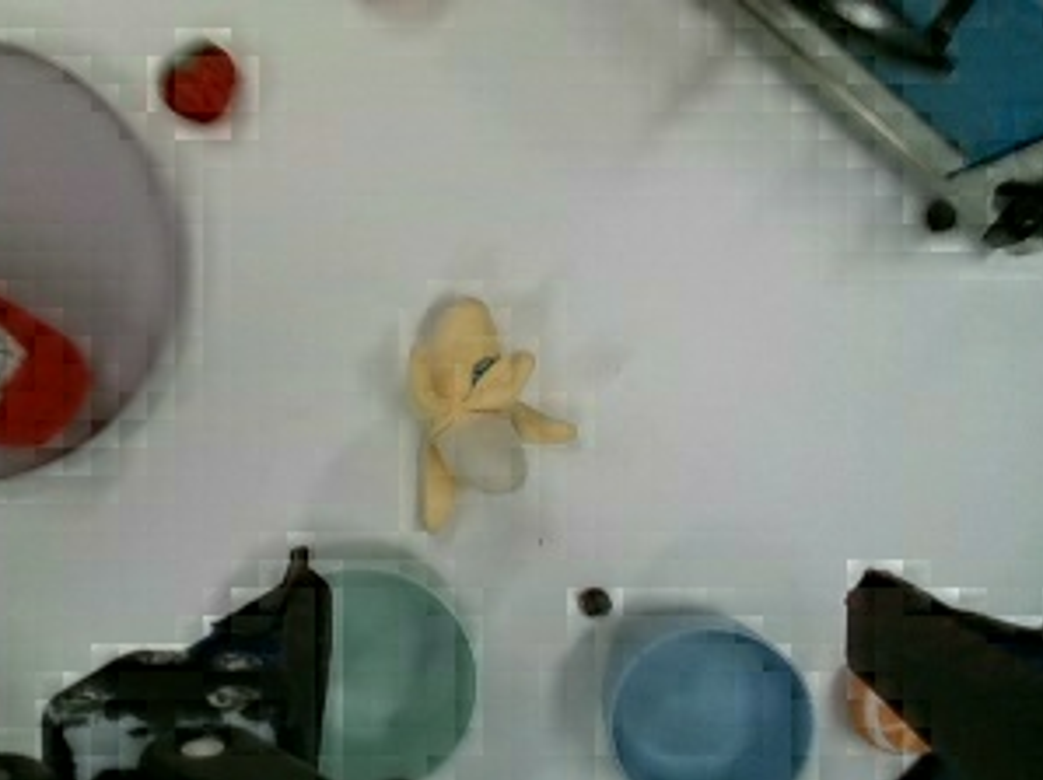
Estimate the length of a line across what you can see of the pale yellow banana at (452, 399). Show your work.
Physical size: about 9.7 cm
Opposite edges: (417, 340), (505, 487)
Apparent size = sqrt((505 - 417)^2 + (487 - 340)^2) = 171 px
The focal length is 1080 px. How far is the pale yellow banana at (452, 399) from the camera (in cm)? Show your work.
Depth = focal length * physical size / apparent size = 1080 * 9.7 / 171 = 61.3 cm
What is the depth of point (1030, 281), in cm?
64.0
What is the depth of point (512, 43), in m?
0.620
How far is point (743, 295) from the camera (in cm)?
62.8
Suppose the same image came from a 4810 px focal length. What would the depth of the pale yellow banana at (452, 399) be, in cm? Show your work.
Depth = focal length * physical size / apparent size = 4810 * 9.7 / 171 = 272.8 cm
